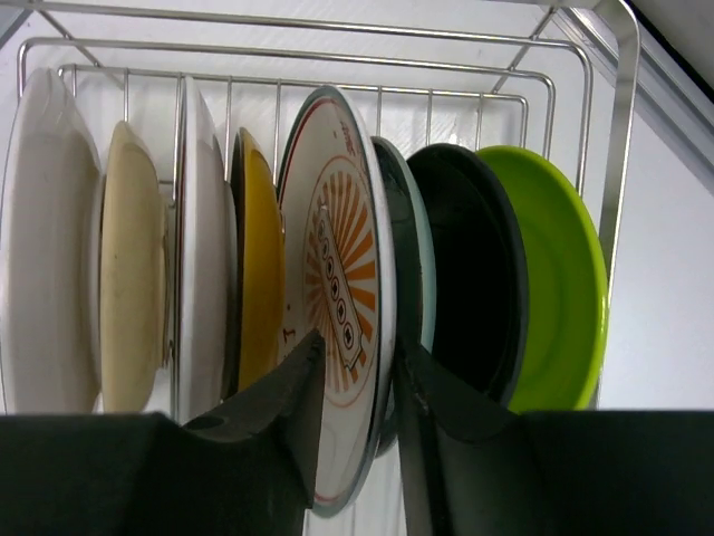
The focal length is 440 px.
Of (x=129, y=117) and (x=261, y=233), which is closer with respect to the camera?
(x=261, y=233)

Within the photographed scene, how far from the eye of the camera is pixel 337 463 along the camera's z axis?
0.153 m

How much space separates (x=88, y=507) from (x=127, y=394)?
0.477 ft

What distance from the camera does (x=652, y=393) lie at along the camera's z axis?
306 mm

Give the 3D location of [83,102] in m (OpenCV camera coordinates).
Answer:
(-0.179, -0.108, 0.277)

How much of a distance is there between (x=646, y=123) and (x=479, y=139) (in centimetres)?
12.5

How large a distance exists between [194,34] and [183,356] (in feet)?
0.778

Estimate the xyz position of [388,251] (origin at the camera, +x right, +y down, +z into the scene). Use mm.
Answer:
(8, -6, 132)

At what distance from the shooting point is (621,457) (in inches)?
1.26

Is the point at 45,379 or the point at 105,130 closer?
the point at 45,379

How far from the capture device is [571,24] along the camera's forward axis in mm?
284

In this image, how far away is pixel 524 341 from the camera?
0.151 meters

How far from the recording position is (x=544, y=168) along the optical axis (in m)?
0.174

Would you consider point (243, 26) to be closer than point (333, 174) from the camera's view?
No

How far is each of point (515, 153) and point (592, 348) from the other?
0.087 metres

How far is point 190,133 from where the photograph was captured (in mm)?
137

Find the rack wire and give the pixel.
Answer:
(619,134)

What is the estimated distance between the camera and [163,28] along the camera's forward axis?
0.901ft
